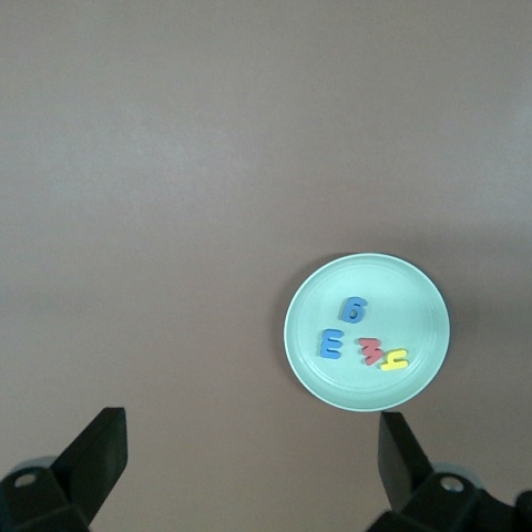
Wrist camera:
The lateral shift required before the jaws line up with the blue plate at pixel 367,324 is 0.119 meters right.
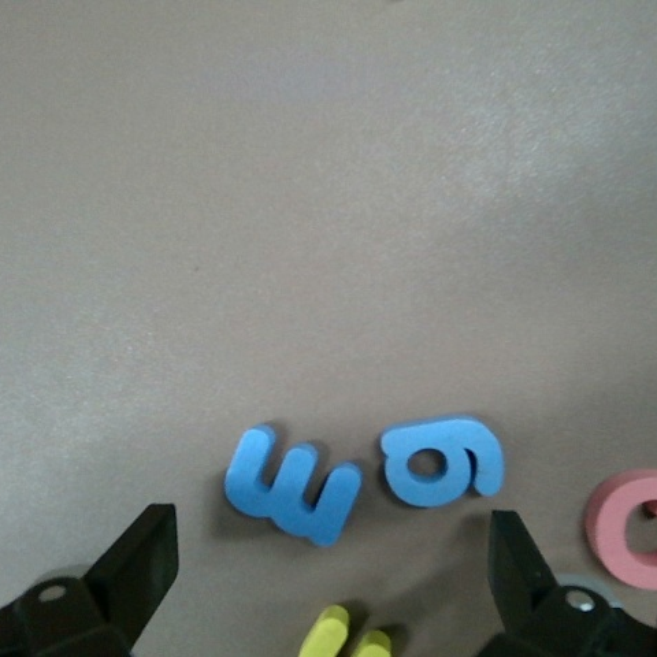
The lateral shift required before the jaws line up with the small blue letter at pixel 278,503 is 0.015 meters left.
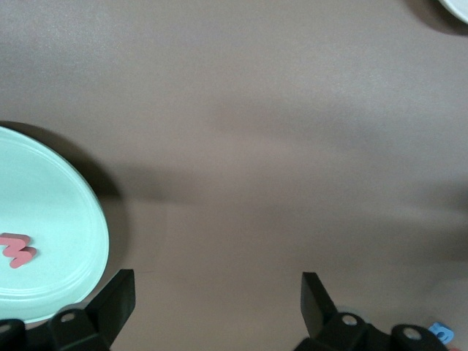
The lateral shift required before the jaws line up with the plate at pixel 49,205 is 0.165 meters left.
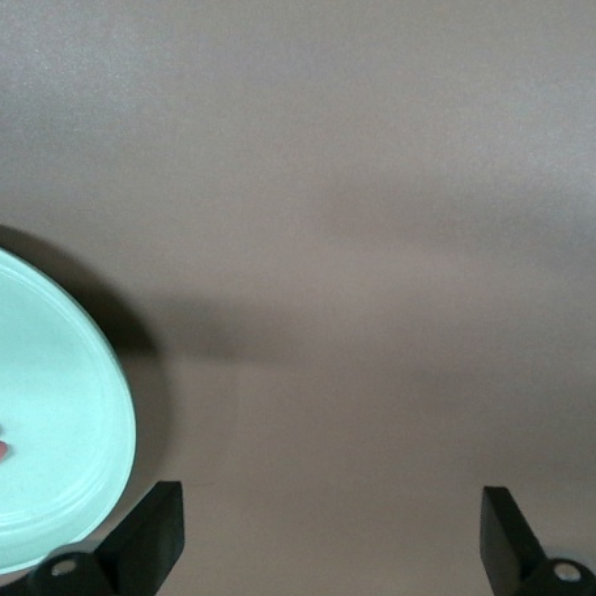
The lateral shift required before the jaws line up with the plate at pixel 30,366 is 0.167 meters left.
